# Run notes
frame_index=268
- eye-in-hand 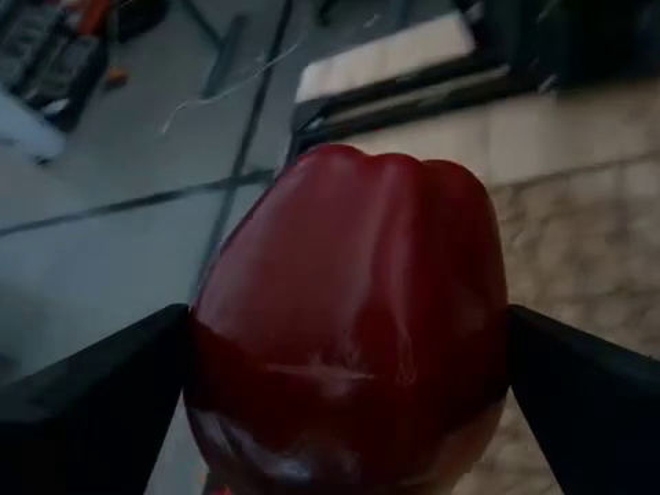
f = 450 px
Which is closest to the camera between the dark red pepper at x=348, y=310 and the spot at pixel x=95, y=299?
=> The dark red pepper at x=348, y=310
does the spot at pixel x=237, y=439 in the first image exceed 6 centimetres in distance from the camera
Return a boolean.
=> True
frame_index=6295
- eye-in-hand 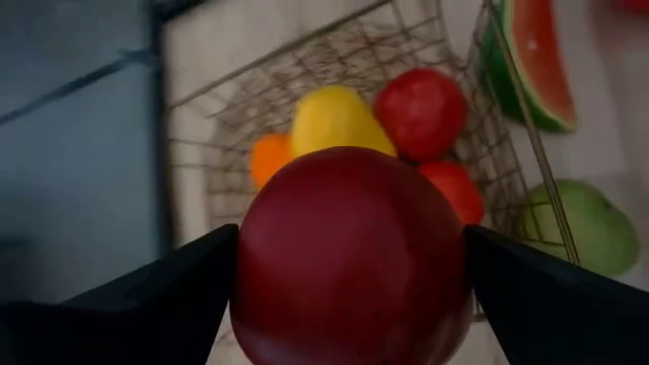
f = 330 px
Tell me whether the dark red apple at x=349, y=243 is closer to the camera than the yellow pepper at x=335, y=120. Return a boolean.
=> True
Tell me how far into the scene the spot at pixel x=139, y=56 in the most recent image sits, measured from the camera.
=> 50.5 centimetres
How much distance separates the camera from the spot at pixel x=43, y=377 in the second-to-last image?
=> 6.5 centimetres
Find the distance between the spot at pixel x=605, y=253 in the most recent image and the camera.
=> 23.3 centimetres
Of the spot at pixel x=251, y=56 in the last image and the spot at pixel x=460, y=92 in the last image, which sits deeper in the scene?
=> The spot at pixel x=251, y=56 in the last image
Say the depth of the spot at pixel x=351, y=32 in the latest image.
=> 38.4 centimetres
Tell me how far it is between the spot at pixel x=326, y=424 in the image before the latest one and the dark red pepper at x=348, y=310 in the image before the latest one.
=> 2.1 centimetres
